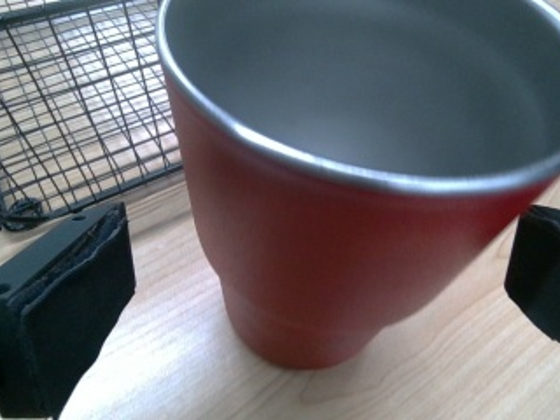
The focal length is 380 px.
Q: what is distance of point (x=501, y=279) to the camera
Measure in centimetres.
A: approximately 19.4 centimetres
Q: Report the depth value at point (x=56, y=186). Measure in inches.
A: approximately 8.0 inches
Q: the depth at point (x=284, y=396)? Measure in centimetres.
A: approximately 15.5 centimetres
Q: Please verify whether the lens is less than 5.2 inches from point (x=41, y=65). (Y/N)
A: N
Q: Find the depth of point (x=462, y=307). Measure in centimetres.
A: approximately 18.4 centimetres
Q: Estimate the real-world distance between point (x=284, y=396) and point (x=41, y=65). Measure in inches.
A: approximately 10.6 inches
